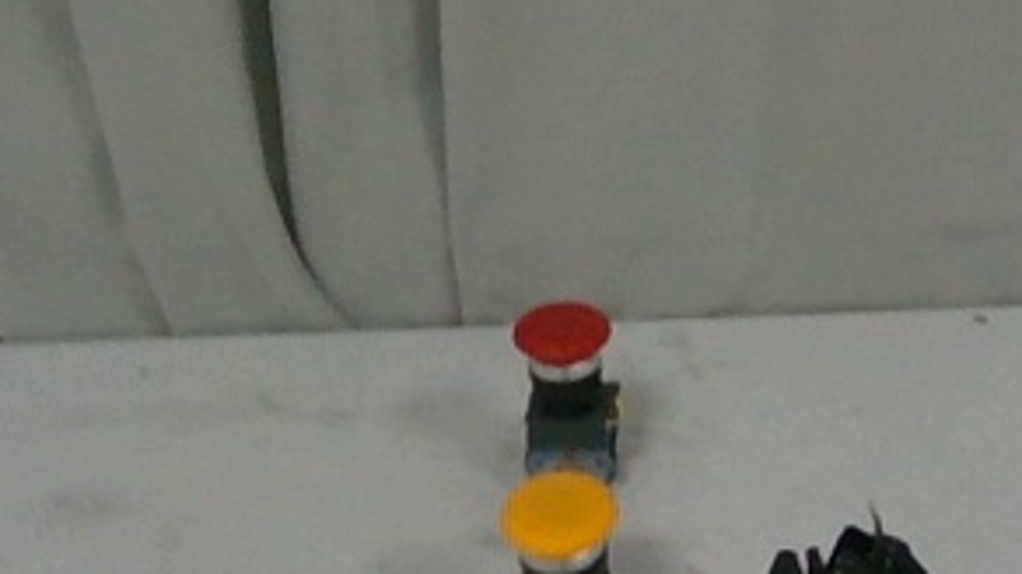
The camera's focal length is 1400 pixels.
[request] Give me the depth of the yellow button. (in millimetres) A rough figure will do.
[reply] 443
[request] width of the yellow button? (in millimetres) A rough figure will do.
[reply] 36
